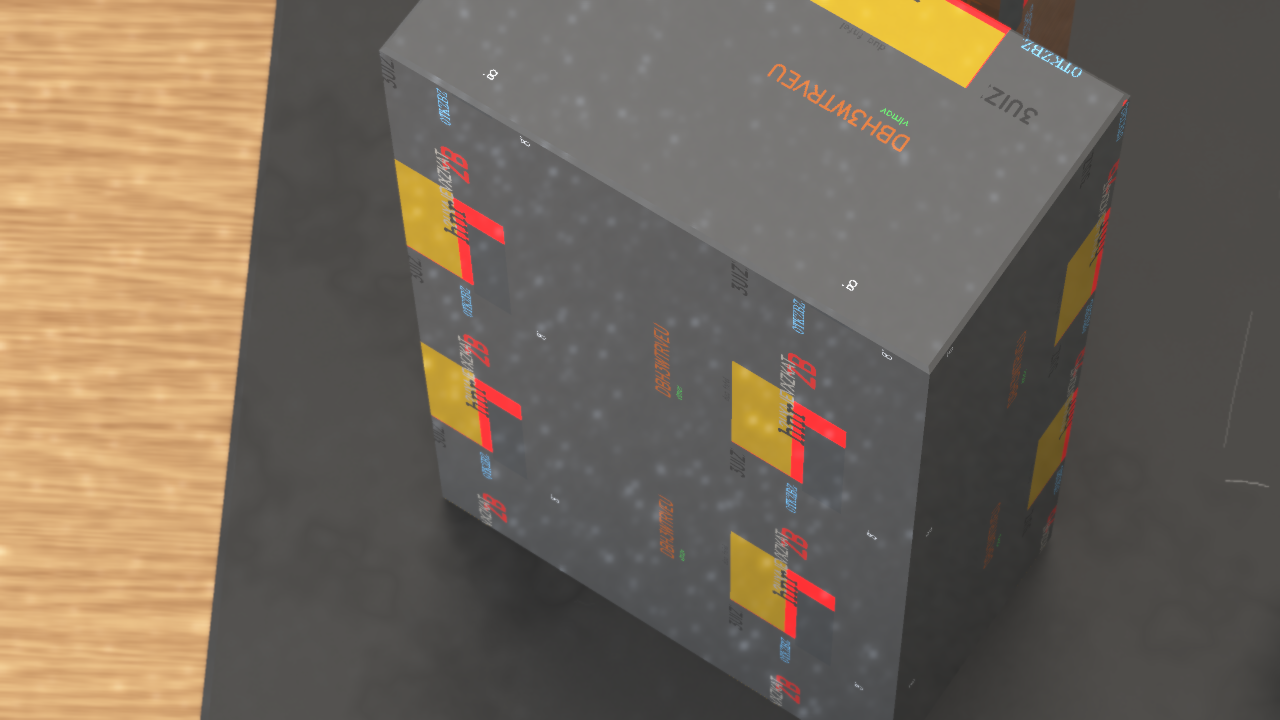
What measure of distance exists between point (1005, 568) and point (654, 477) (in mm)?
83

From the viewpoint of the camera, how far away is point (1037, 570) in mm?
800

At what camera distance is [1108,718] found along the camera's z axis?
0.79 metres

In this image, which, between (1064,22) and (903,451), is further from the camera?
(1064,22)

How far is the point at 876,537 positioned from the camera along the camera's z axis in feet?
2.27

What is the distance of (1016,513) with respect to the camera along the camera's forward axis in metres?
0.76

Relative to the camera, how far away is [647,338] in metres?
0.68

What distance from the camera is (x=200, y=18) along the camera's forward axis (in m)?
1.82

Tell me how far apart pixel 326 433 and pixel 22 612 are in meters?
0.90

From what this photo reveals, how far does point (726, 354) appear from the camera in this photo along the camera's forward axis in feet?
2.19

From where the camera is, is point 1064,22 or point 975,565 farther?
point 1064,22

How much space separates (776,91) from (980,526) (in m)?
0.12

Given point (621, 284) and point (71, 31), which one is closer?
point (621, 284)

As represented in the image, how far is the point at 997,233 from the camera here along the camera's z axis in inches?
25.10

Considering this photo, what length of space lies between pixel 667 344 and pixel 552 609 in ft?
0.43

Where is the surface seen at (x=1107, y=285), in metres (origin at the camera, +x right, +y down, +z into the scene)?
(0.095, -0.015, 0.828)

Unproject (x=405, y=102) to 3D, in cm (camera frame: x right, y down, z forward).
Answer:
(-3.8, -4.2, 66.5)
